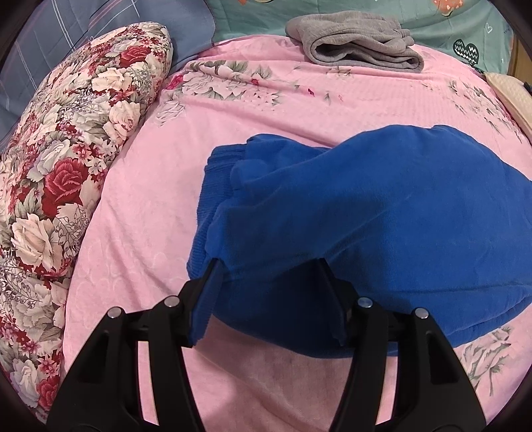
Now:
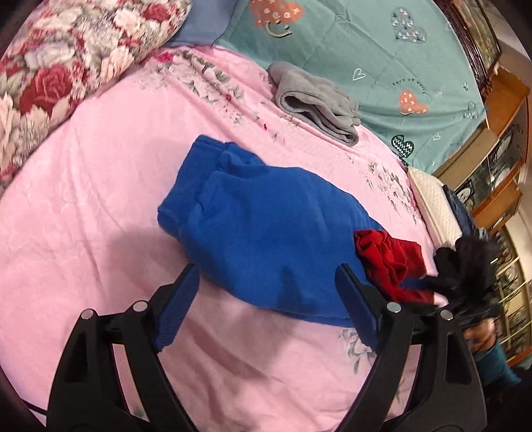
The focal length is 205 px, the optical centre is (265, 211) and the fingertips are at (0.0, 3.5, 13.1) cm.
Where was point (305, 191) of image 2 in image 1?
[386, 153]
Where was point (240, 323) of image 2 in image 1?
[320, 377]
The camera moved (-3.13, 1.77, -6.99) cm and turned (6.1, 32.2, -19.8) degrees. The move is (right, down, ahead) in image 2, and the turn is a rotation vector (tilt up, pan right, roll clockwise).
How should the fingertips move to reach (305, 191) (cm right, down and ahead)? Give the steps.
In image 1: (386, 153)
Lens distortion: too large to triangulate
Estimated depth ≈ 19.3 cm
Right of the camera = (x - centre x) · depth / focal length = (305 - 265) · 19.3 / 205 = 3.8 cm
Down from the camera = (y - centre y) · depth / focal length = (191 - 211) · 19.3 / 205 = -1.9 cm
Offset = (right, down, depth) - fingertips = (3.8, -1.9, 19.3) - (0.0, 3.5, 13.1) = (3.8, -5.4, 6.2) cm
Between the fingers? no
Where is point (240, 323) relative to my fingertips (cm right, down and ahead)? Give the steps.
In image 1: (320, 377)
Lens distortion: significant, but it mostly cancels in the depth
Corrected for the turn = (320, 377) rotated by (-6.1, -32.2, 19.8) degrees = (125, 425)
Parallax in x = 125 - 240 = -115 px
Pixels from centre = 125 - 265 = -140 px
Depth = (focal length · move right - pixels from centre · move ahead) / parallax = (205 · (-3.13) - (-140) · (-6.99)) / (-115) = (-641.65 - 978.6) / (-115) = -1620.25 / (-115) = 14.1 cm
Right of the camera ≈ -2.0 cm
Down from the camera ≈ 8.6 cm
Offset = (right, down, depth) - fingertips = (-2.0, 8.6, 14.1) - (0.0, 3.5, 13.1) = (-2.0, 5.1, 1.0) cm
Between the fingers? no
